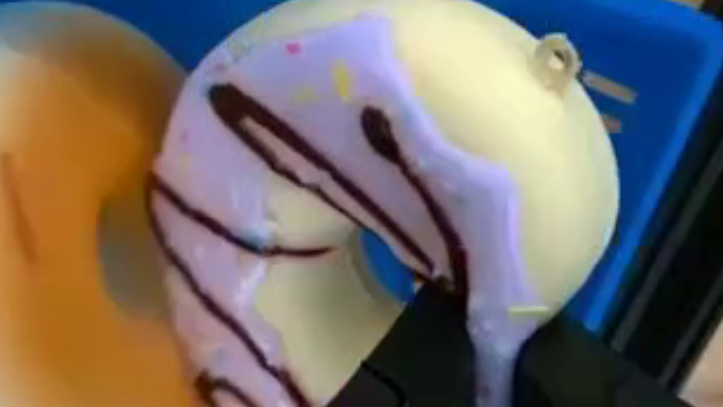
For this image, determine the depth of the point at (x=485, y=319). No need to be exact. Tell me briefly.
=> The camera sees the point at (x=485, y=319) at a depth of 9 centimetres.
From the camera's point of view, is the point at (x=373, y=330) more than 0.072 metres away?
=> yes
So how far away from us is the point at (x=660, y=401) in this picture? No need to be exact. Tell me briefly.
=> Relative to the camera, the point at (x=660, y=401) sits at a depth of 7 centimetres.
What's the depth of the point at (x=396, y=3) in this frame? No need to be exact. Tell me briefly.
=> Looking through the camera, the point at (x=396, y=3) is about 9 centimetres away.
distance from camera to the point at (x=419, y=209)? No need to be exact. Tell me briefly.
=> The point at (x=419, y=209) lies at roughly 9 centimetres from the camera.
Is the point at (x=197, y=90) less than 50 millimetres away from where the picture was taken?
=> no
